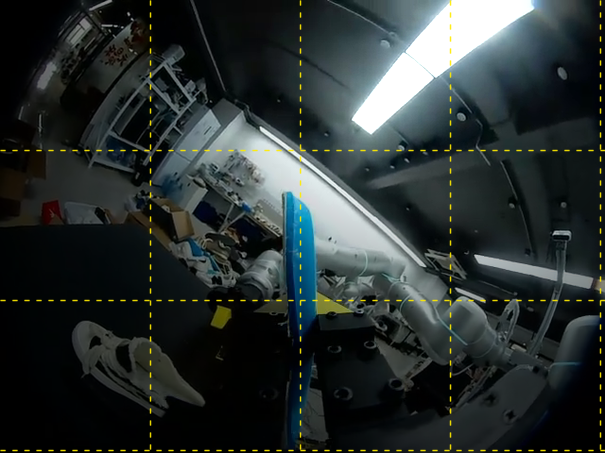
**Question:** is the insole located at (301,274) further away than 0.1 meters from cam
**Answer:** No

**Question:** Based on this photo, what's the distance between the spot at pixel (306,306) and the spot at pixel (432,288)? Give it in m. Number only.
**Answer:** 6.81

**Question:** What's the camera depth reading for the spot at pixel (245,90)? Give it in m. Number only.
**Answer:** 4.15

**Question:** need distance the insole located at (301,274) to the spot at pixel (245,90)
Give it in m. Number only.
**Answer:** 5.51

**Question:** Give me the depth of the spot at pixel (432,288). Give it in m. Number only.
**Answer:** 5.14

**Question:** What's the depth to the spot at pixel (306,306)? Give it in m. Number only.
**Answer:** 0.08

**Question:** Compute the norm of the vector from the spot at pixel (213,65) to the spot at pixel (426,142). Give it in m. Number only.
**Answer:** 4.14

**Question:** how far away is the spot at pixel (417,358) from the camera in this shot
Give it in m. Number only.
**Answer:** 4.10

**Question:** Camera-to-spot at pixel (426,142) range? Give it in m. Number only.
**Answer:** 2.51

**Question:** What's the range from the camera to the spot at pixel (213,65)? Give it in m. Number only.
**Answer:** 2.74

